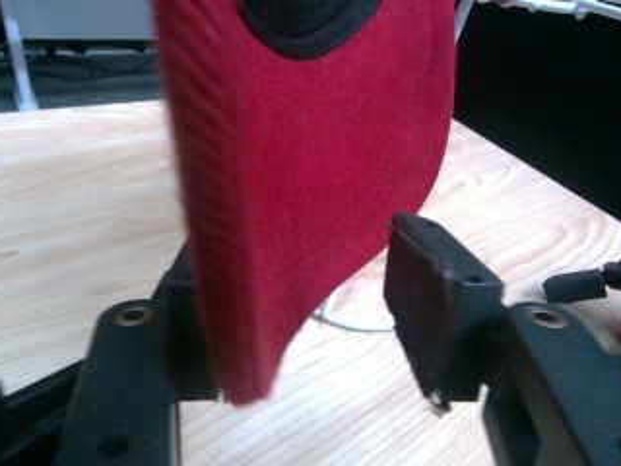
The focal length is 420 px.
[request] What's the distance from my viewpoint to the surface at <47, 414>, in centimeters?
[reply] 5.9 centimeters from the camera.
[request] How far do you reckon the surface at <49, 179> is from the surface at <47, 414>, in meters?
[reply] Best guess: 0.321 meters.
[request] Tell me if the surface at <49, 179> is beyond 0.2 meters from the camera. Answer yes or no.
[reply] yes
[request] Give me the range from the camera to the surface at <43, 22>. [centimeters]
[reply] It's about 131.2 centimeters away.
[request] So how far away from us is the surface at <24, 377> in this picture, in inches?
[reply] The camera is 8.1 inches from the surface at <24, 377>.
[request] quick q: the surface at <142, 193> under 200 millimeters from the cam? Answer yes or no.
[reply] no
